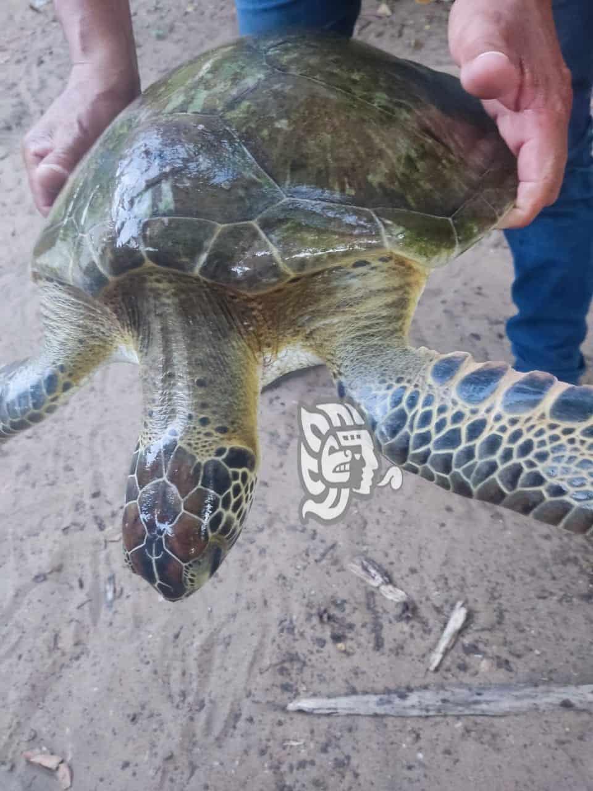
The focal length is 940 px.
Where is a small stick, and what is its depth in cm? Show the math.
Position in the image: (449, 634)
Opposite edges: (431, 669), (463, 603)
Apparent size = √((463 − 431)² + (669 − 603)²) = 73 px
True size ≈ 8.0 cm
Distance from the camera = focal length × true size ÷ apparent size = 940 × 8.0 ÷ 73 = 103.0 cm
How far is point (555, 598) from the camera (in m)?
1.031
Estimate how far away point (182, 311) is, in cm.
90.0
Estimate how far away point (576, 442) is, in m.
0.781
